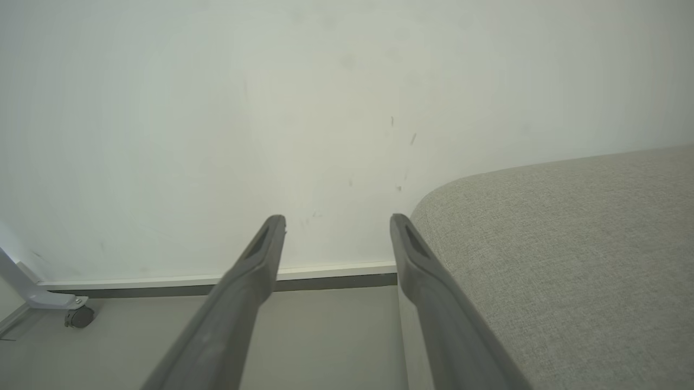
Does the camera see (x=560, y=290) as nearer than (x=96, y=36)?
Yes

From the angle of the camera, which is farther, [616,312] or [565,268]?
[565,268]

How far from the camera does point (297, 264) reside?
2.032ft

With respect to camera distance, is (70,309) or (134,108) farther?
(70,309)

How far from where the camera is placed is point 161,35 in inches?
16.07

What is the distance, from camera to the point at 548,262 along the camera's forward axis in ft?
0.599

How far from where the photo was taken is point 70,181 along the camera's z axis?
569 mm

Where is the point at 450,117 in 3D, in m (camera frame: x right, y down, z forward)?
(0.165, -0.158, 0.424)

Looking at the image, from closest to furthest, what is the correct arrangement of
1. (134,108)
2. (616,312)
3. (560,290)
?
(616,312) → (560,290) → (134,108)

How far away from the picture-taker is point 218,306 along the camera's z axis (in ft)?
0.234

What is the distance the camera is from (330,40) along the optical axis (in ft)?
1.279

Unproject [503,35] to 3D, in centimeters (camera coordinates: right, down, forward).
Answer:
(21.9, -25.4, 36.1)

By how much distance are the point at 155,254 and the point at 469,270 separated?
2.399ft

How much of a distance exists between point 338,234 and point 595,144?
47.5cm

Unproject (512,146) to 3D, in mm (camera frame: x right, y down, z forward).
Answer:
(273, -116, 435)

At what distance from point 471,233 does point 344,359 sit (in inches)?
15.28

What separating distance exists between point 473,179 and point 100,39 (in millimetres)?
630

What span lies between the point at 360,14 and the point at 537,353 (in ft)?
1.431

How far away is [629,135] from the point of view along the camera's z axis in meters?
0.399

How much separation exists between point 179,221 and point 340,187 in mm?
383

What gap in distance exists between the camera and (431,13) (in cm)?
35.9

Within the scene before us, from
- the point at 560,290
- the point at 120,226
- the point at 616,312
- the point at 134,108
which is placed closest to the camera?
the point at 616,312

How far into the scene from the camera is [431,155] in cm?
45.8
